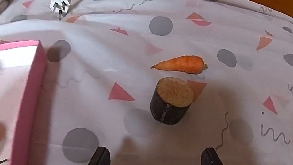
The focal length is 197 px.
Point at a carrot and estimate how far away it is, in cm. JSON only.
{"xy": [180, 64], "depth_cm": 21.4}
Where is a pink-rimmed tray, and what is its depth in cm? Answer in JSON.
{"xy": [23, 128], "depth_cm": 12.8}
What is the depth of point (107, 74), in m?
0.196
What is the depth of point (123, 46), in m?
0.220
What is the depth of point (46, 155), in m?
0.136
